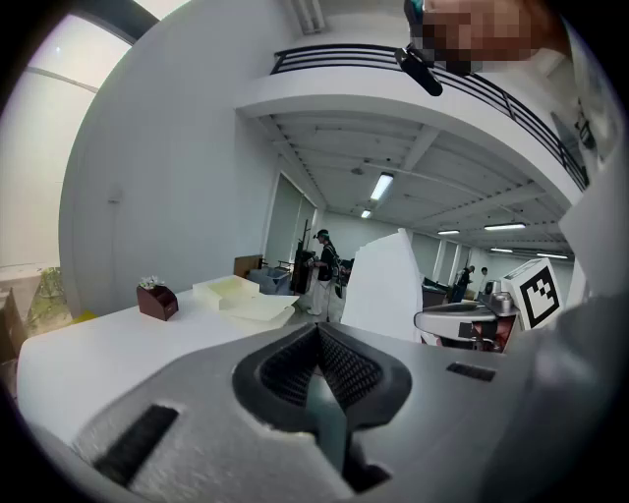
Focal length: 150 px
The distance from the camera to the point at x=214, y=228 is 1.4 metres.
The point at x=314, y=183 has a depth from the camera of 4.0 metres.
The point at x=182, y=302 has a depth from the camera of 0.6 metres.
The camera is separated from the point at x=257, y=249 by 2.3 metres.
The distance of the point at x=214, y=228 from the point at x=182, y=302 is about 1.0 metres.
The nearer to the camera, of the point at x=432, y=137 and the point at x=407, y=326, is the point at x=407, y=326.
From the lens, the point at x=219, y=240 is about 1.5 metres away.
